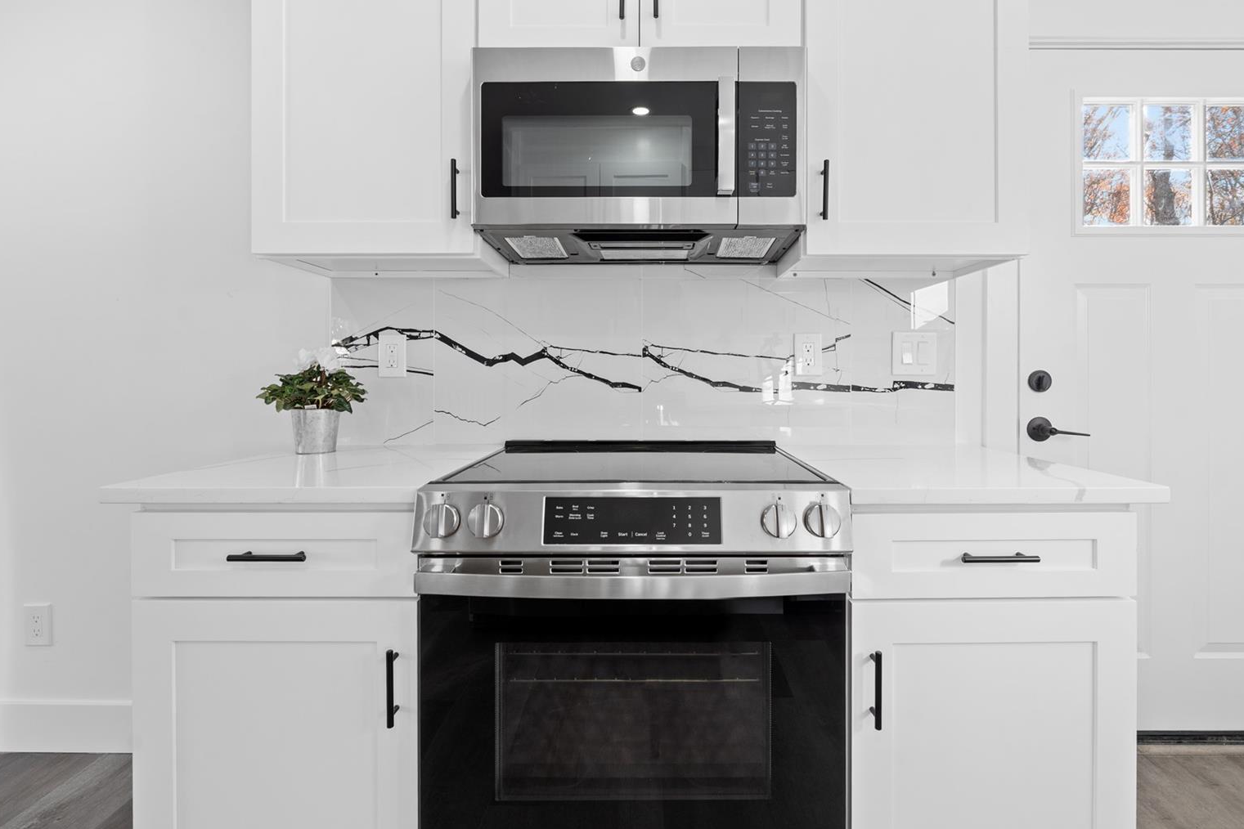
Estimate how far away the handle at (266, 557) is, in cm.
99.3
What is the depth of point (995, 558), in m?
0.987
